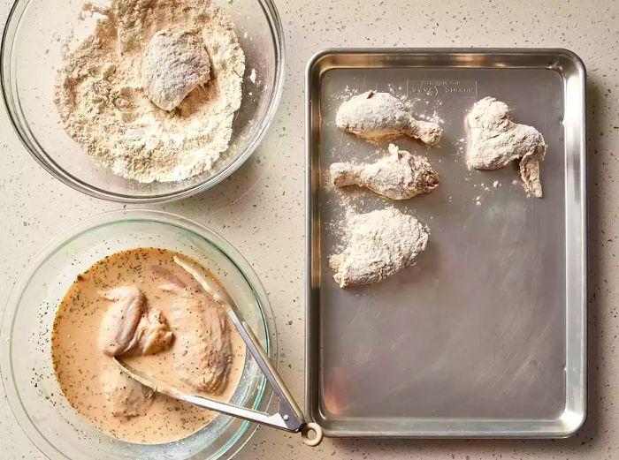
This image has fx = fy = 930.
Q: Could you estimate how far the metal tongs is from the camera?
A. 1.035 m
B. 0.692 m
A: A. 1.035 m
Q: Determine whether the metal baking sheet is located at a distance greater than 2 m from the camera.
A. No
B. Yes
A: A. No
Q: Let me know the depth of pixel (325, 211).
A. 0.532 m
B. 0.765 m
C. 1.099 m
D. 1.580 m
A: C. 1.099 m
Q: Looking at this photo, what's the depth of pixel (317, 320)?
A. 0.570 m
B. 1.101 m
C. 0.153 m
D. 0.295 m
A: B. 1.101 m
